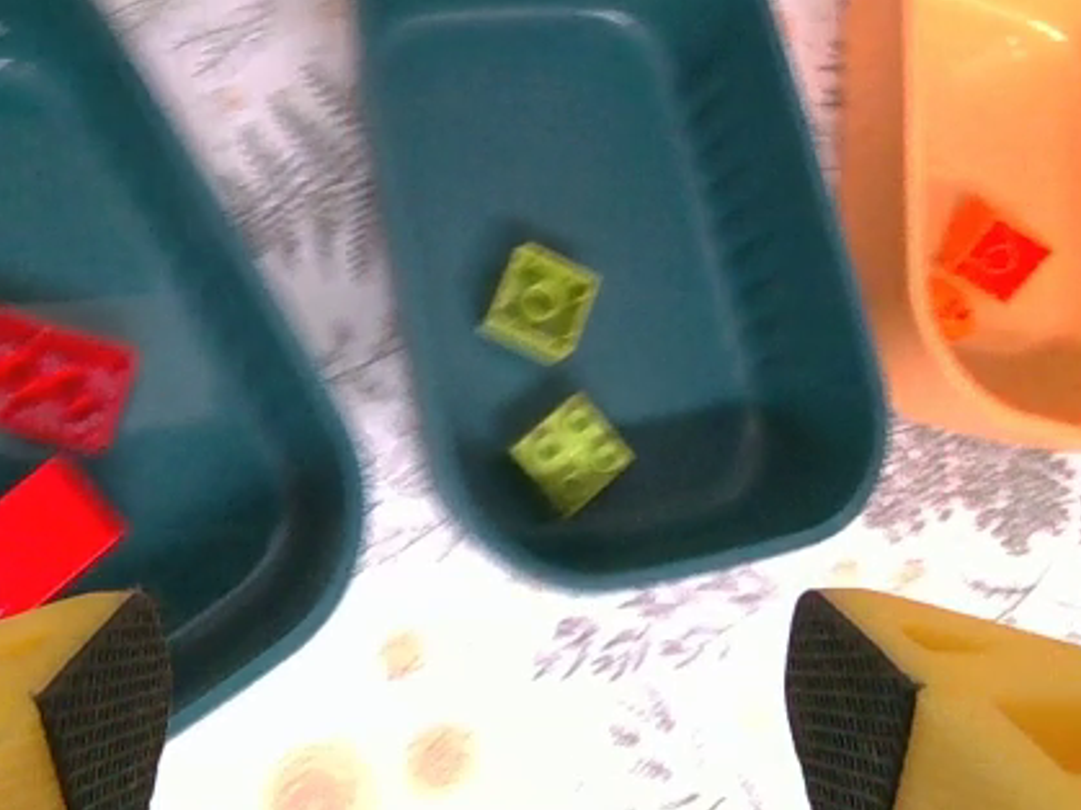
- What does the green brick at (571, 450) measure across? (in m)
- That'd be about 0.035m.
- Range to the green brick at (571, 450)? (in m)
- Roughly 0.356m.
